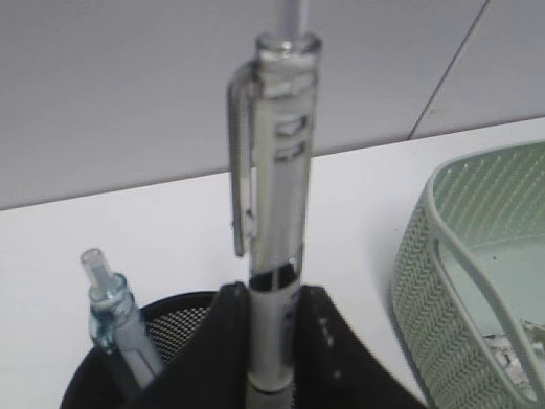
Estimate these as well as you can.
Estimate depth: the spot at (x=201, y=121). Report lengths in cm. 29.6 centimeters.
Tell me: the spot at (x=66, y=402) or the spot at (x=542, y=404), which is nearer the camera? The spot at (x=66, y=402).
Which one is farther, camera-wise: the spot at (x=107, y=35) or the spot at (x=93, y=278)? The spot at (x=107, y=35).
